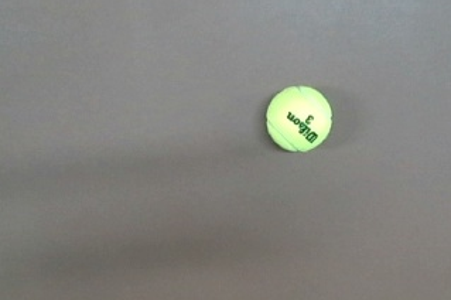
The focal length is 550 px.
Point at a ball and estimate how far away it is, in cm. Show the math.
Position in the image: (299, 112)
Edges: (266, 118), (331, 118)
Apparent span = 331 − 266 = 65 px
Physical span ≈ 6.6 cm
Depth = focal length × physical span / apparent span = 550 × 6.6 / 65 = 55.8 cm
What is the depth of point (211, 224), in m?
0.642
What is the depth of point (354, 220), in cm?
63.7
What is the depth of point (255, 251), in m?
0.649
